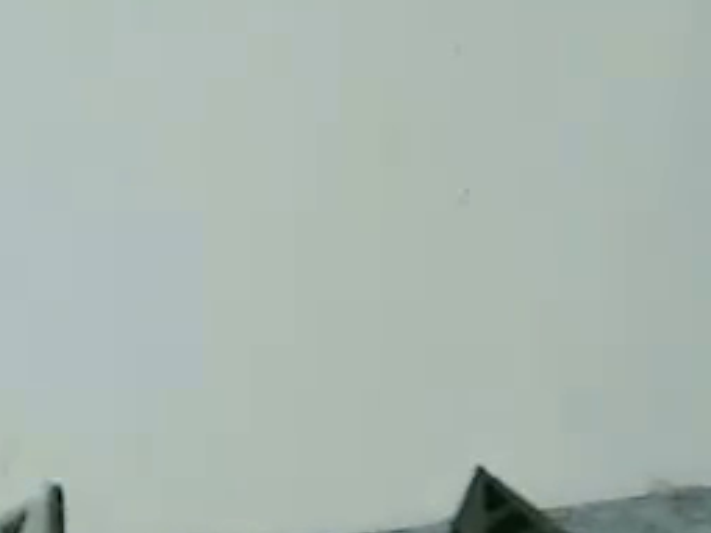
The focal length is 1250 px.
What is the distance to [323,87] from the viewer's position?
0.45 meters

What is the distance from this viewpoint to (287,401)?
18.91 inches

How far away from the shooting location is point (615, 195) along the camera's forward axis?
0.46m

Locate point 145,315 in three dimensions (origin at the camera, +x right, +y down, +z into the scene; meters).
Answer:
(-0.080, 0.018, 0.471)

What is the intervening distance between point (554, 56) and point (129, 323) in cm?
18.1

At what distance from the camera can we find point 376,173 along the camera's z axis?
454 millimetres

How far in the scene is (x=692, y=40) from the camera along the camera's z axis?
0.44 meters

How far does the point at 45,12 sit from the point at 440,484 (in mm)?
231

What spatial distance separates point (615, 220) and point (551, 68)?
0.195ft

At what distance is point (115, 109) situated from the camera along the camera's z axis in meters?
0.45

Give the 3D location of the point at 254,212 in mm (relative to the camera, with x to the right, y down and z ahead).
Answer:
(-37, -20, 459)

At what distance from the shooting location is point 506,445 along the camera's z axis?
484 millimetres

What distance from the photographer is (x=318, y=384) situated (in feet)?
1.57

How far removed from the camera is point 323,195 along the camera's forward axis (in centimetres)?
45.7

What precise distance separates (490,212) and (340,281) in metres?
0.06

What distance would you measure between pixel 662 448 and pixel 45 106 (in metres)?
0.26

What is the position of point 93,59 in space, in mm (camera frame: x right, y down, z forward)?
(-93, -74, 442)

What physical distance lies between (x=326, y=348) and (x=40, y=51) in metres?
0.15
